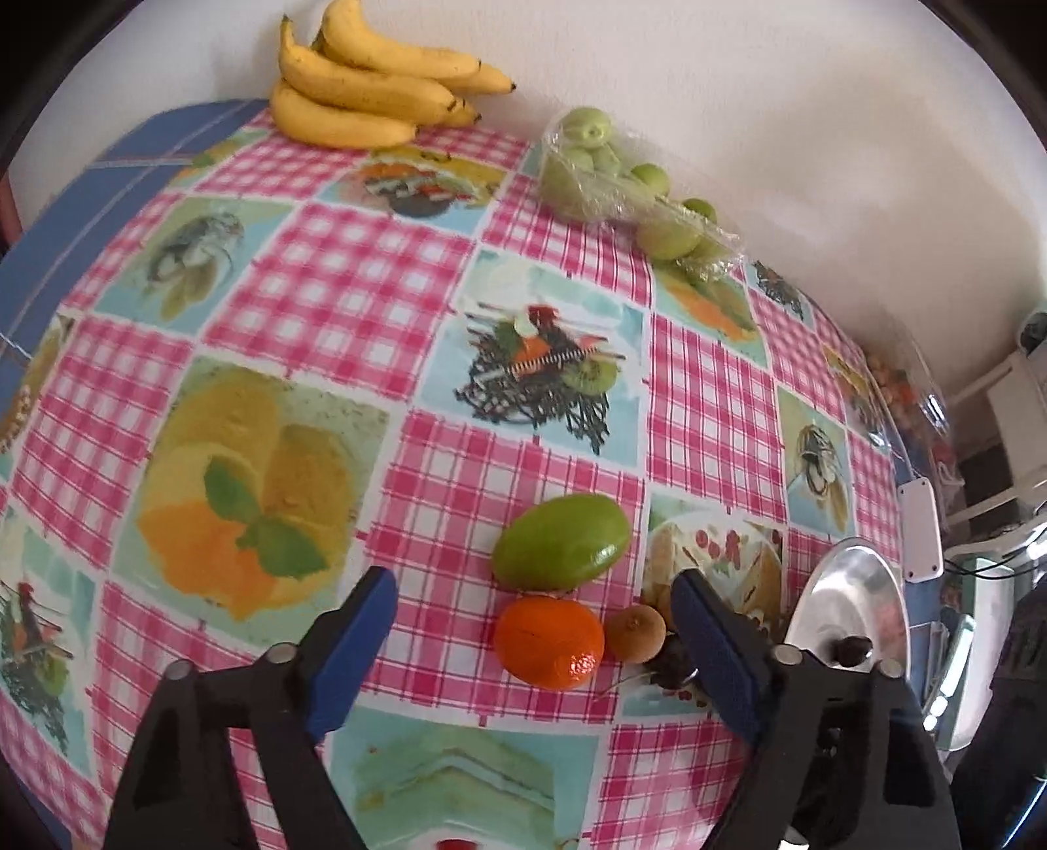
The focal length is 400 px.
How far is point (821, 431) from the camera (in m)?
0.29
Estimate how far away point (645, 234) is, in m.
0.26
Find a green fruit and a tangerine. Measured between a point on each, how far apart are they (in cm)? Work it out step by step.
Green fruit: at (572, 538), depth ~ 14.7 cm
Tangerine: at (547, 641), depth ~ 12.8 cm
Difference across the image ~ 3.4 cm
Depth difference = 14.7 - 12.8 = 1.9 cm
Straight-line distance = sqrt(difference across the image**2 + depth difference**2) = sqrt(3.4**2 + 1.9**2) = 3.9 cm
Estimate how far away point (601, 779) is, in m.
0.14
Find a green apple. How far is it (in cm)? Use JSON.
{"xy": [587, 125], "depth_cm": 23.8}
